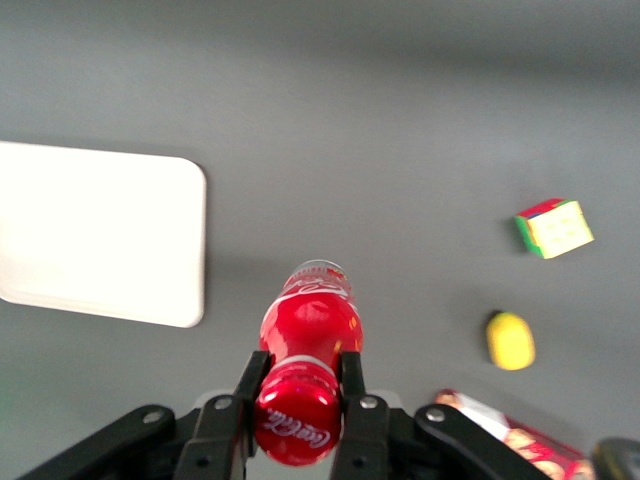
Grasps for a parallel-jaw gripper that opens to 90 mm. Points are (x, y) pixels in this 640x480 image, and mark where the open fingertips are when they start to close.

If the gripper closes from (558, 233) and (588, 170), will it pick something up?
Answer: No

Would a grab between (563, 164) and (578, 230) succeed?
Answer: No

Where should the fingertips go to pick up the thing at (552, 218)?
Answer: [[515, 239], [581, 214]]

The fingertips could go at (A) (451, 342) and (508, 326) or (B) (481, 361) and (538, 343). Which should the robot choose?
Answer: B

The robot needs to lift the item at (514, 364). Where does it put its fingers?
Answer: [[481, 342], [530, 334]]

